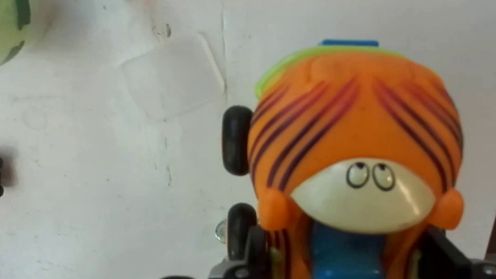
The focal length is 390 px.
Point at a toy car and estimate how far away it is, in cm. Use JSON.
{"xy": [345, 146], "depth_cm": 12.1}
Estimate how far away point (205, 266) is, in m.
0.280
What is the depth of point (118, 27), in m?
0.212
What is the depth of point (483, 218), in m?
0.268
